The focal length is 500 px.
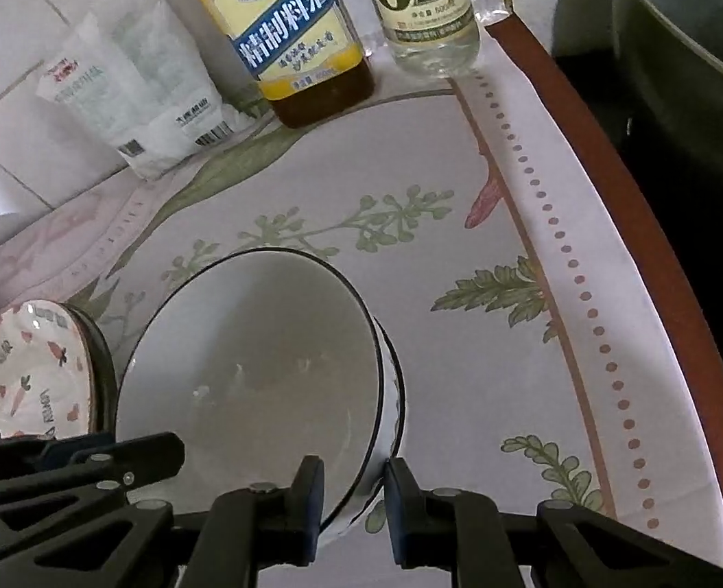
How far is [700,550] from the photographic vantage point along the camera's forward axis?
0.172m

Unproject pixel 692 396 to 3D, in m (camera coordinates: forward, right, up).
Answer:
(0.204, 0.159, -0.044)

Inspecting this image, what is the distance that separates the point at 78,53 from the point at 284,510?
13.77 inches

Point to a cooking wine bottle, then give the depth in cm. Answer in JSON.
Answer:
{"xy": [282, 17], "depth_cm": 28.3}

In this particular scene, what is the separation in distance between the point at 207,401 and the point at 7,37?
0.332 metres

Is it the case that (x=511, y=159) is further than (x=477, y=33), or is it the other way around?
(x=477, y=33)

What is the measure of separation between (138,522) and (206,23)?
34.9cm

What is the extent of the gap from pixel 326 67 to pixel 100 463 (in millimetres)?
281

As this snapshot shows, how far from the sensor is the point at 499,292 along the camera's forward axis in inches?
10.25

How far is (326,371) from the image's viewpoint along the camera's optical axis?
0.578ft

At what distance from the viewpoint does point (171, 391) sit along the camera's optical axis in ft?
0.626

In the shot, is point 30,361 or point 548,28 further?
point 548,28

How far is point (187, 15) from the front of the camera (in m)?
0.312

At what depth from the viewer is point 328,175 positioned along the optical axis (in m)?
0.333

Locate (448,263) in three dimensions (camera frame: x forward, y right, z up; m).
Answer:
(0.277, 0.048, 0.017)

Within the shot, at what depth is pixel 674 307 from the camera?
0.736ft

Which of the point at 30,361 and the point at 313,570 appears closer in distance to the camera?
the point at 313,570

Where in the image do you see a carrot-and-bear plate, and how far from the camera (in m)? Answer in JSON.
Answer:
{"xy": [20, 381], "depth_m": 0.318}

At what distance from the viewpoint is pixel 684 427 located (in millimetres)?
200

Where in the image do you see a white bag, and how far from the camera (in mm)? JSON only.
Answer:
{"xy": [130, 79], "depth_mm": 318}
